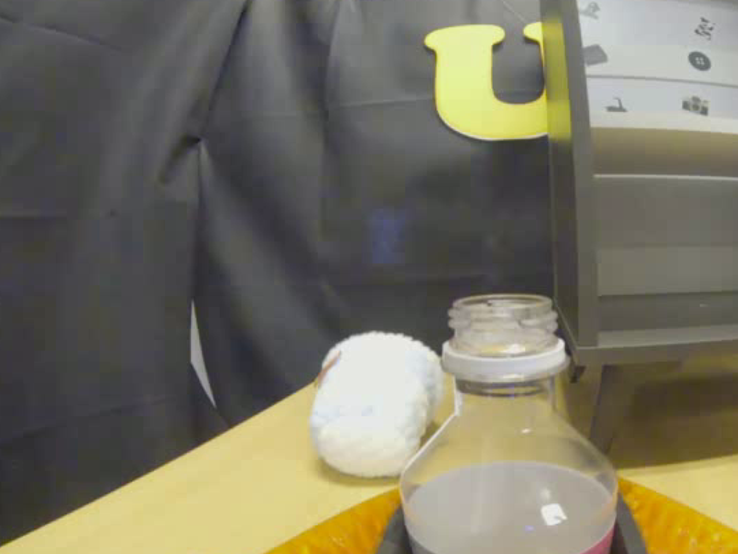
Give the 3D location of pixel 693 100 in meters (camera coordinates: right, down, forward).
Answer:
(0.463, -0.319, 0.471)

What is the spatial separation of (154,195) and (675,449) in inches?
37.67

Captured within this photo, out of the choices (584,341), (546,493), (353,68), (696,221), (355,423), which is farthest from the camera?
(353,68)

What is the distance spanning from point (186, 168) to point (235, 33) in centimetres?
43.2

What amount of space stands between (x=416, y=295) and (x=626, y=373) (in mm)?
518

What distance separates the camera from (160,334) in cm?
78.7

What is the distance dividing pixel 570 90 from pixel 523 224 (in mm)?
462

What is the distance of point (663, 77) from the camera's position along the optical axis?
487 millimetres

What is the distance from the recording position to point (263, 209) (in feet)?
2.910

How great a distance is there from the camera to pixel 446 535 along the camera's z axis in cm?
8.9

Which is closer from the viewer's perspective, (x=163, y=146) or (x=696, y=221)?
(x=696, y=221)

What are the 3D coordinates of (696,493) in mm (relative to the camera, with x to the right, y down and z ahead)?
(250, 210, 240)

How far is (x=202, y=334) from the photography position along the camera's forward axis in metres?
0.934

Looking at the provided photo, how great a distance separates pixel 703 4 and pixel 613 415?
2.552ft

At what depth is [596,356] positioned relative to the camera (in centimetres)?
29.7

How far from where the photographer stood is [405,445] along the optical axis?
35.1 cm

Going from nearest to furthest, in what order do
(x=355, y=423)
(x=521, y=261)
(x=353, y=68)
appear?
(x=355, y=423) → (x=521, y=261) → (x=353, y=68)

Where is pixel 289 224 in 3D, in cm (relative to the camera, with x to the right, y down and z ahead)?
(-16.4, -11.8, 87.1)

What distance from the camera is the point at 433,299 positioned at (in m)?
0.800

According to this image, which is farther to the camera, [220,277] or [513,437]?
[220,277]

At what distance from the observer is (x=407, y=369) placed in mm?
413

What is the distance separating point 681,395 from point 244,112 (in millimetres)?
1021

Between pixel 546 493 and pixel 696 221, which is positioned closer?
pixel 546 493
